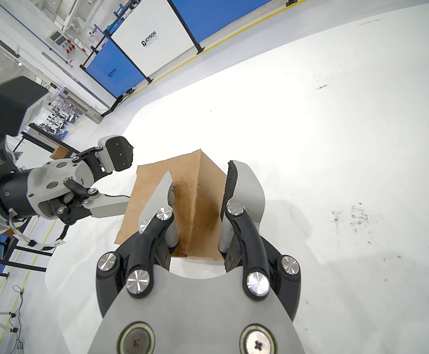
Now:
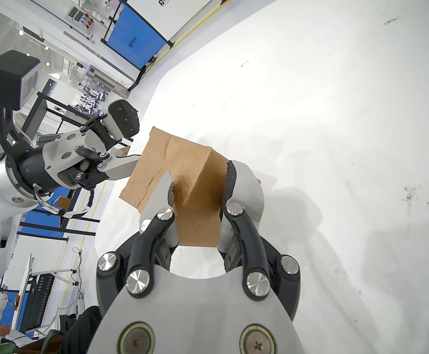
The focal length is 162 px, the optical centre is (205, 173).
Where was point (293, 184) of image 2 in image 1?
hidden
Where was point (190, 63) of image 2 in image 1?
[167, 101]
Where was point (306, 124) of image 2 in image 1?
[259, 162]
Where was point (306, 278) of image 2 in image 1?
hidden
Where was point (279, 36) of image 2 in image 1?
[241, 92]
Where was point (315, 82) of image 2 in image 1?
[266, 131]
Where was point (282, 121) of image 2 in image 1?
[241, 159]
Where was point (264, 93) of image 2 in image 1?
[229, 135]
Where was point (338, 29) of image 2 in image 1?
[283, 92]
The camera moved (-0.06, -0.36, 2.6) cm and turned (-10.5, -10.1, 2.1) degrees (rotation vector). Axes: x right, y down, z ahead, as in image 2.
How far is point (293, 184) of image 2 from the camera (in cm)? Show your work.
Match in image 1: hidden, so can't triangulate
Depth ~ 14.2 cm
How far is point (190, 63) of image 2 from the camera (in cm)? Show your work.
Match in image 1: (167, 101)
Lens distortion: small
With the camera's turn undone = (167, 101) rotated by (10.5, 10.1, -2.1) degrees = (191, 66)
Disparity in y = 66 - 63 = 3 px, too small to triangulate
Depth ~ 41.3 cm
